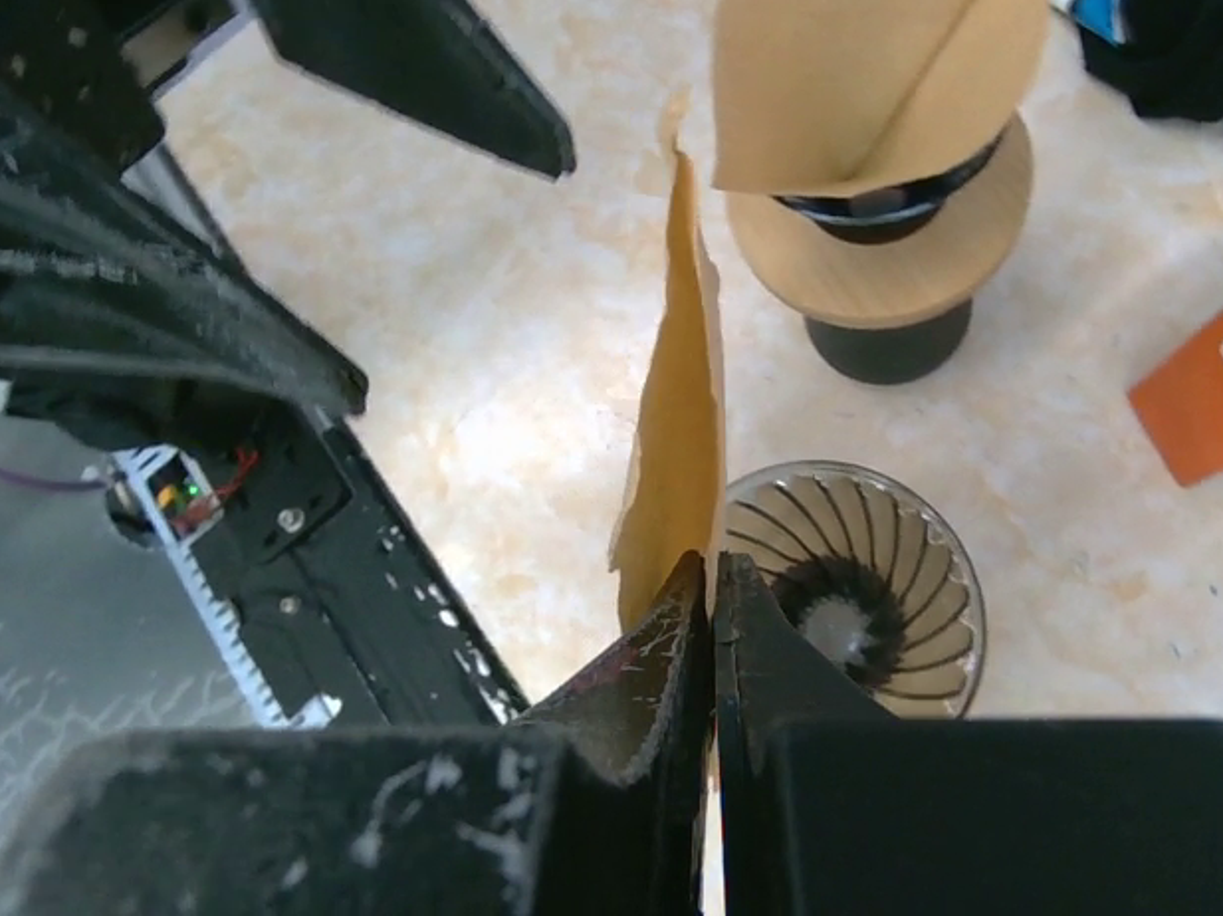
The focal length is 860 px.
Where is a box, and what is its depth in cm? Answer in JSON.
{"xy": [1212, 425], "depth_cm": 35.2}
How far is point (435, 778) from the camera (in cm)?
3.2
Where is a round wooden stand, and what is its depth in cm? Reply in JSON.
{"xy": [885, 296], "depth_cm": 32.2}
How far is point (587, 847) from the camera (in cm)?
4.0
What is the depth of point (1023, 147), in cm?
32.5
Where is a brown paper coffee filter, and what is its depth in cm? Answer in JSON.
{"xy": [873, 54], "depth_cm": 29.5}
